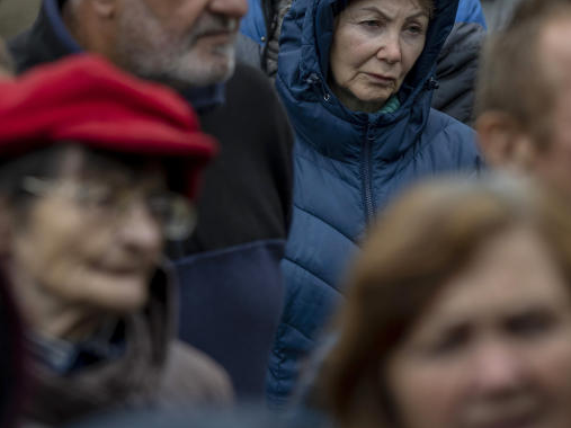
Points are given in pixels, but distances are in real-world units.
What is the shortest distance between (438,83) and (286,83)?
1.07 m

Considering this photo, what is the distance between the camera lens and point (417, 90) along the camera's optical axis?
32.5 ft

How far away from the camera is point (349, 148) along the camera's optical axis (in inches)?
382

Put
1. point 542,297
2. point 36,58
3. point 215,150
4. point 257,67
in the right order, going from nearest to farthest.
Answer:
point 542,297 → point 215,150 → point 36,58 → point 257,67

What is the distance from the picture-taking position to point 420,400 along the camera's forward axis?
4.92m

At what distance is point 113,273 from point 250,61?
4.71 meters

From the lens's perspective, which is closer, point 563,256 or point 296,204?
point 563,256

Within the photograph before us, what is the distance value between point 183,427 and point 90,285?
1.58 meters

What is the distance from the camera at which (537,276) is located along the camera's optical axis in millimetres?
4874

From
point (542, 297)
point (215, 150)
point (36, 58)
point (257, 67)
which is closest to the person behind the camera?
point (542, 297)

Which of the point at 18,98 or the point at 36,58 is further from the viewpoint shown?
the point at 36,58

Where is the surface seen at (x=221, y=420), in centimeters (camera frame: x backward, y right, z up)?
(-408, -8, -26)

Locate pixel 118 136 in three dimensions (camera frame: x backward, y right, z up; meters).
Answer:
(-5.54, -0.28, 0.13)

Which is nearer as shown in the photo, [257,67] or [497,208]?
[497,208]

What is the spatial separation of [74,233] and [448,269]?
0.95 m

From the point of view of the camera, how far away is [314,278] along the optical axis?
923 centimetres

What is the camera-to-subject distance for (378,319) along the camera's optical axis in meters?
4.92

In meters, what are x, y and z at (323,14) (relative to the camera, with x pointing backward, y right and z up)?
(-9.96, 0.12, 0.61)

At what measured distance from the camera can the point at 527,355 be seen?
4.84 m

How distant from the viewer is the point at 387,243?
4892mm

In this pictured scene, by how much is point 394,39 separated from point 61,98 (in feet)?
14.5

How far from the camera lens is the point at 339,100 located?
991 cm

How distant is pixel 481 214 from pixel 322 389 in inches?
24.2
